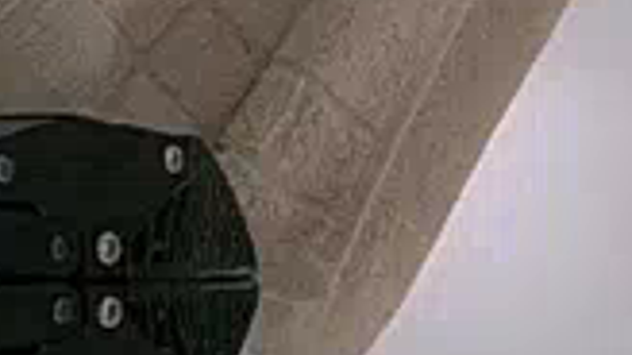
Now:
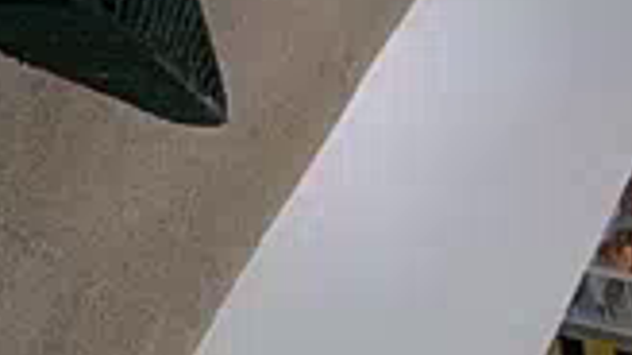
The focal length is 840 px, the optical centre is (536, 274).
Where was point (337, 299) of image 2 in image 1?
[567, 232]
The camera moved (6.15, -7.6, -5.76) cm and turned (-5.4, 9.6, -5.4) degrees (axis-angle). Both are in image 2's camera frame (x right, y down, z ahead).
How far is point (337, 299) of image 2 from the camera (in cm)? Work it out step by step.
Same point in image 1: (567, 232)
Lens distortion: small
With the camera's turn undone = (567, 232) rotated by (5.4, -9.6, 5.4) degrees = (433, 148)
Shift in y = 148 - 299 = -151 px
Pixels from centre = 148 - 274 = -126 px
Depth = (focal length × move down - pixels from centre × move ahead) / shift = (840 × (-7.6) - (-126) × (-5.76)) / (-151) = (-6384 - 725.76) / (-151) = -7109.76 / (-151) = 47.1 cm
